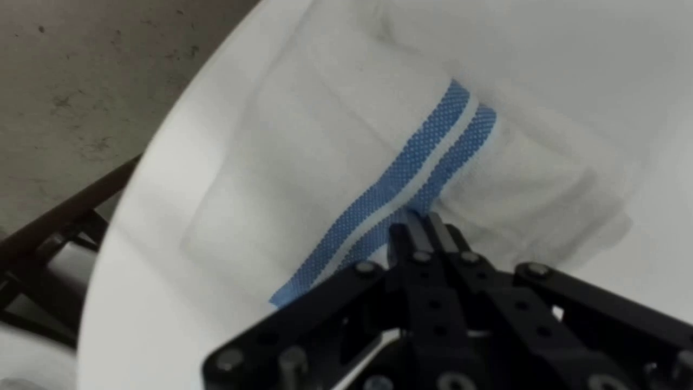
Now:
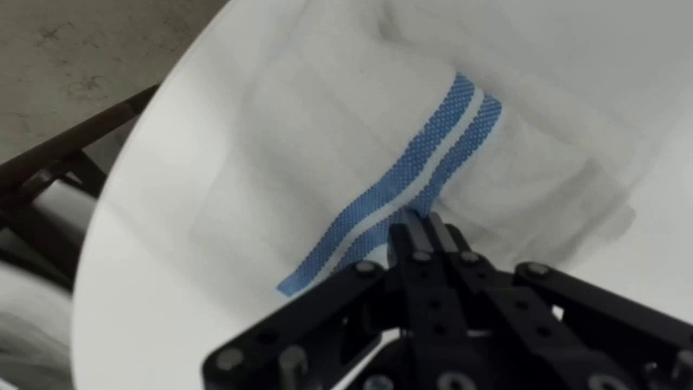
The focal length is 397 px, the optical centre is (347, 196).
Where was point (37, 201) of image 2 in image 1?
[50, 265]
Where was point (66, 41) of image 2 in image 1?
[78, 108]
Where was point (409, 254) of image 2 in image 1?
on the gripper
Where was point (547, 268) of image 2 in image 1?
on the gripper
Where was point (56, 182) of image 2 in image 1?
[68, 244]
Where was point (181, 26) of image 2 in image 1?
[184, 84]
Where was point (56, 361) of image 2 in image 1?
out of view
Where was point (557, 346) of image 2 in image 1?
on the gripper
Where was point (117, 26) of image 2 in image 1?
[124, 89]
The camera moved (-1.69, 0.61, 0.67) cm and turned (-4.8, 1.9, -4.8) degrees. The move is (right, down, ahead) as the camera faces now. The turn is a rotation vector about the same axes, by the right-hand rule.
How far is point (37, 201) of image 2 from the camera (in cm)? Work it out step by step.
Same point in image 1: (50, 265)
Lens distortion: small
Without the rotation = (50, 265) rotated by (4.8, -1.9, 4.8) degrees = (28, 207)
Parallax in x = 28 − 37 = -9 px, too small to triangulate
Estimated depth ≈ 56.1 cm
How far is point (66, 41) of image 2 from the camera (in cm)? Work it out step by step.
Same point in image 1: (78, 108)
Lens distortion: small
Without the rotation = (78, 108) rotated by (4.8, -1.9, 4.8) degrees = (61, 46)
Parallax in x = 61 − 66 = -5 px, too small to triangulate
Estimated depth ≈ 92.1 cm
